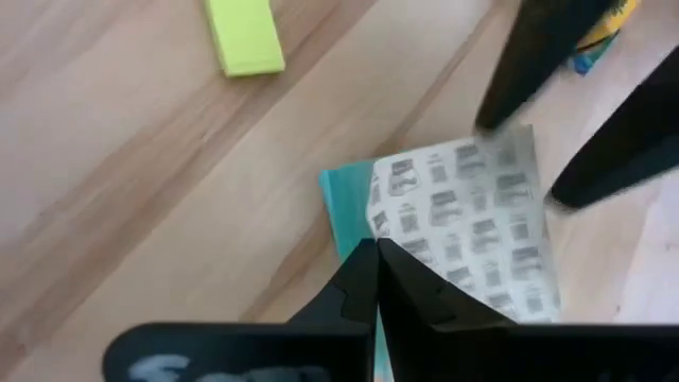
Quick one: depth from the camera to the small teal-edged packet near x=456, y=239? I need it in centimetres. ~13.3 centimetres
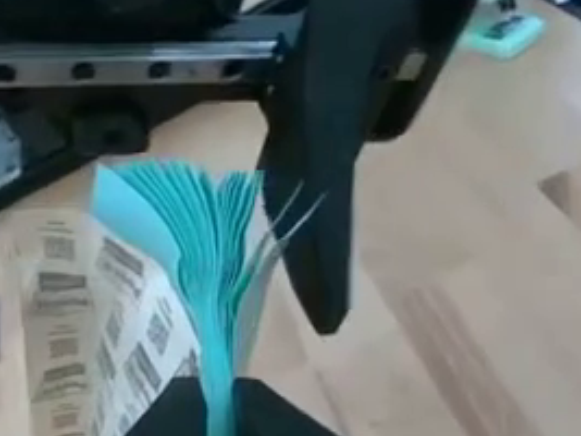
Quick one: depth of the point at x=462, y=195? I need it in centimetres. ~41.2 centimetres
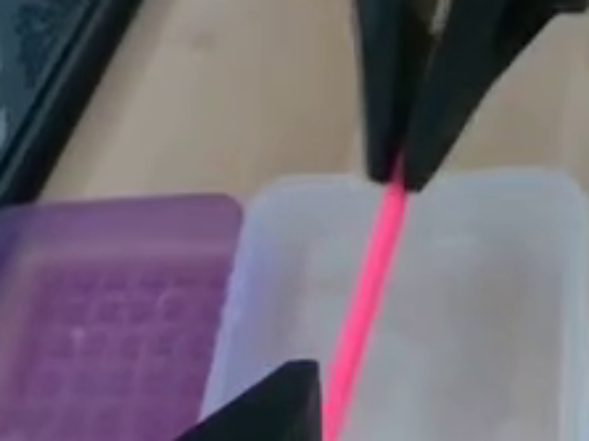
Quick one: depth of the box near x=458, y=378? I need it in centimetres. ~30.6 centimetres
